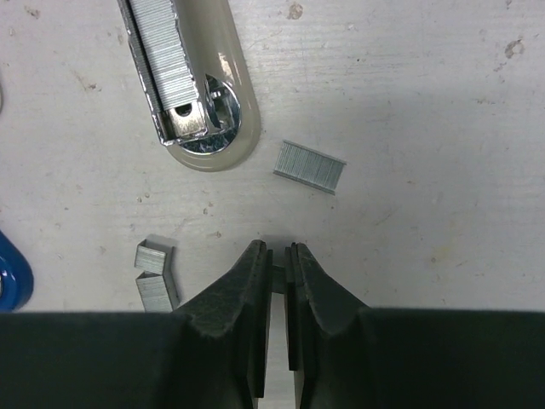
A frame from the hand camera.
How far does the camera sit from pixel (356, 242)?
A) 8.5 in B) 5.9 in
B) 5.9 in
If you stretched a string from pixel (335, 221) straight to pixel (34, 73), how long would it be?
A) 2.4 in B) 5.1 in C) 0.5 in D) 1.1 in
B) 5.1 in
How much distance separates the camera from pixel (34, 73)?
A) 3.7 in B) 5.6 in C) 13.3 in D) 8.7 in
B) 5.6 in
